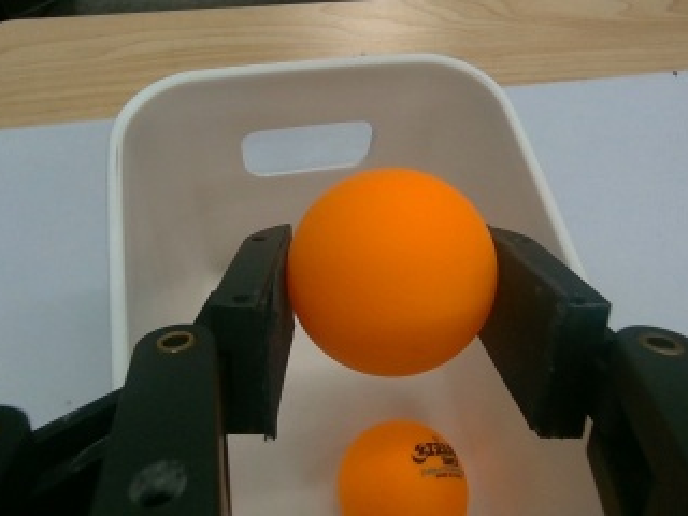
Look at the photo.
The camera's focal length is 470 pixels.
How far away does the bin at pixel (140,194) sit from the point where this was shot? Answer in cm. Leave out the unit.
11.6
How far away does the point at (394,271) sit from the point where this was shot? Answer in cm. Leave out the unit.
8.2
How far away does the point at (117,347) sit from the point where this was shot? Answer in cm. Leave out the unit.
7.5
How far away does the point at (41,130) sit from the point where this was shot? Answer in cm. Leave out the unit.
22.0
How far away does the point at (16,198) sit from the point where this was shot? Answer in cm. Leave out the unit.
20.3
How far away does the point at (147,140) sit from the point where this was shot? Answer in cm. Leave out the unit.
11.7
